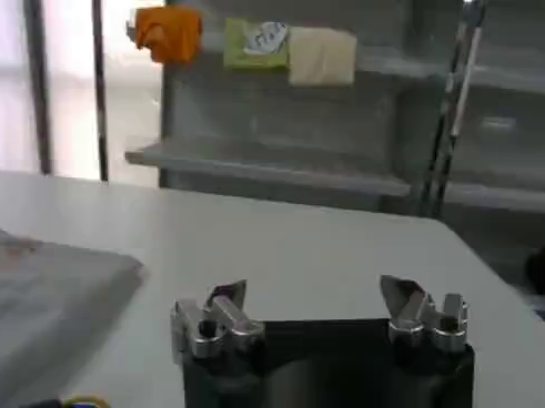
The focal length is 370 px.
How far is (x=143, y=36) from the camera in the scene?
1112 mm

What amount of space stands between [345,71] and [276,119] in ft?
1.566

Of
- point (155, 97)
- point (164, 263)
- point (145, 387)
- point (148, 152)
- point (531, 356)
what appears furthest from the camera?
point (155, 97)

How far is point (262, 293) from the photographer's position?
359 millimetres

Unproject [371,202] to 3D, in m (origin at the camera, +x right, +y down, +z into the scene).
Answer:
(0.411, -0.007, 1.493)

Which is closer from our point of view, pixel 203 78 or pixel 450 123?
pixel 450 123

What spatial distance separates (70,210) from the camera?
0.538 meters

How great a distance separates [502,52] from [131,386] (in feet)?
5.397

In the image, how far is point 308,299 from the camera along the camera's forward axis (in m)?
0.352

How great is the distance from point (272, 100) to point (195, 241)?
1113mm

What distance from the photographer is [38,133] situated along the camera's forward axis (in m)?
1.866

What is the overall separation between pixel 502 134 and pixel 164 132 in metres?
1.377

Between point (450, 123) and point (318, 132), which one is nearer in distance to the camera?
point (450, 123)

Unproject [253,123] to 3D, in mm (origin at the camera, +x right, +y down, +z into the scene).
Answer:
(-72, -325, 1510)

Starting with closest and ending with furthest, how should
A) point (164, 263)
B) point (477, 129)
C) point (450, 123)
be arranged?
point (164, 263) → point (450, 123) → point (477, 129)

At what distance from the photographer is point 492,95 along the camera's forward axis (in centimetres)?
136.1

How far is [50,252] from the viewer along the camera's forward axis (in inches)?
15.03

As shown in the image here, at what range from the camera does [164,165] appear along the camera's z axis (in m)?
1.205

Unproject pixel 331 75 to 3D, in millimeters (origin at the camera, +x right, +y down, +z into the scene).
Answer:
(173, -373, 1066)

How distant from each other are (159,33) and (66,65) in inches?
37.83

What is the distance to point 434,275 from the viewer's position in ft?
1.369

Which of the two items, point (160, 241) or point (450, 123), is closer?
point (160, 241)

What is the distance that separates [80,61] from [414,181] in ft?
5.195
